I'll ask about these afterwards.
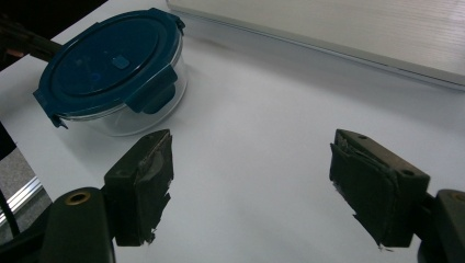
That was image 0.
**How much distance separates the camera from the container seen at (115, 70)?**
8.4 inches or so.

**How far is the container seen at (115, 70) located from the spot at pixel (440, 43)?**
11.6 inches

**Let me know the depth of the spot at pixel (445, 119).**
That's 7.5 inches.

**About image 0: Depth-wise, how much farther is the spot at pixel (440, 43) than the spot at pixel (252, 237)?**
Roughly 1.5 inches farther from the camera.

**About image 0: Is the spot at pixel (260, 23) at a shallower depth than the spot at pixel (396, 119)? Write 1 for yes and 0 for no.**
0

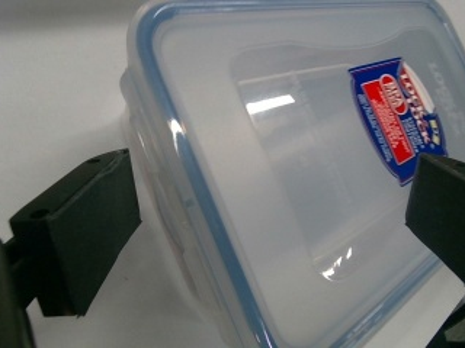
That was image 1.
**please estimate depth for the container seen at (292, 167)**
That's 4.0 inches.

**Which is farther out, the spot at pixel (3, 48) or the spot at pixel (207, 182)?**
Looks like the spot at pixel (3, 48).

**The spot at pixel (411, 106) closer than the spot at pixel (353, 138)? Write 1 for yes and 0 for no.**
0

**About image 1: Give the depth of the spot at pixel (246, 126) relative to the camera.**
3.9 inches, roughly.

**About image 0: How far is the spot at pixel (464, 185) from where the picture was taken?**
Its depth is about 6.5 inches.

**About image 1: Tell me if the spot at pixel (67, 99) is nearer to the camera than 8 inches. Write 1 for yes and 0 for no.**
1

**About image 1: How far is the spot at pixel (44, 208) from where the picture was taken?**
Somewhere near 2.5 inches.

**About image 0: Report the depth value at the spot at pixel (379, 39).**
Somewhere near 9.2 inches.

